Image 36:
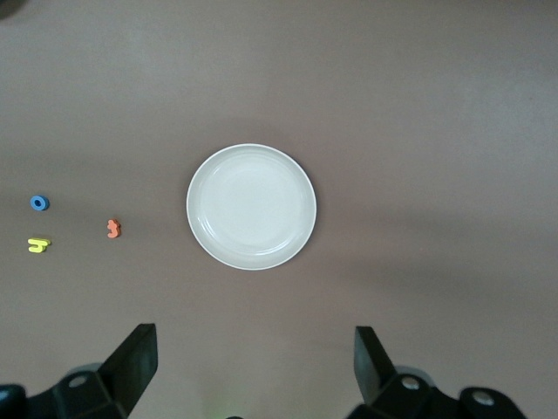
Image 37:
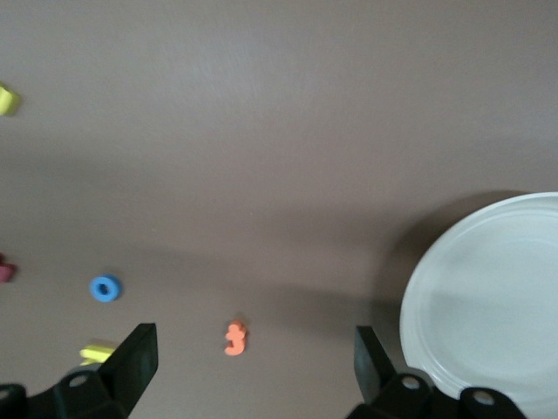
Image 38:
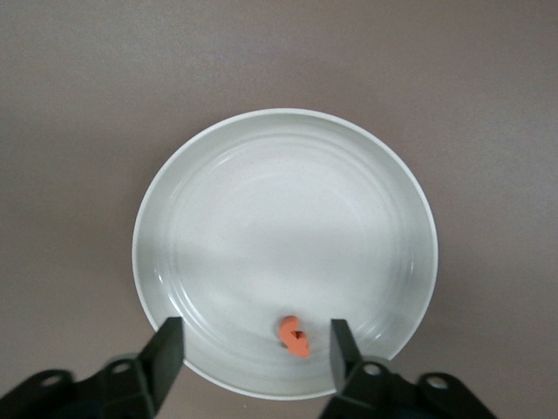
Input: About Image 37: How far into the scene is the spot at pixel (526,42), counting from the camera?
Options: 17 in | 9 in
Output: 9 in
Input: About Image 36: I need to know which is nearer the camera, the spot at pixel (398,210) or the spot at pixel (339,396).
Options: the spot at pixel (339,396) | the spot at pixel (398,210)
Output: the spot at pixel (398,210)
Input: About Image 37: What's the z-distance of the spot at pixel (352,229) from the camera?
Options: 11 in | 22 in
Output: 11 in
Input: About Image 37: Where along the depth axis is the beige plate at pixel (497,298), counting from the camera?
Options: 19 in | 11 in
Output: 11 in
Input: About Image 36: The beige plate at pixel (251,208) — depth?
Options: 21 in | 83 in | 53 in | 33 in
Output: 21 in
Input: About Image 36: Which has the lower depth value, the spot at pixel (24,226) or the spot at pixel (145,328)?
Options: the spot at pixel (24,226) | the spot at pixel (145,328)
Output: the spot at pixel (145,328)
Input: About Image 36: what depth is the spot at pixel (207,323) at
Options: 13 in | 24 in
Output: 24 in
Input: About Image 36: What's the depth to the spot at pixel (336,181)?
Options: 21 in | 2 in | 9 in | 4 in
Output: 21 in
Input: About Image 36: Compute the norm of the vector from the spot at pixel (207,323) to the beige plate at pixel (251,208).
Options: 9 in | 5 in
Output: 9 in
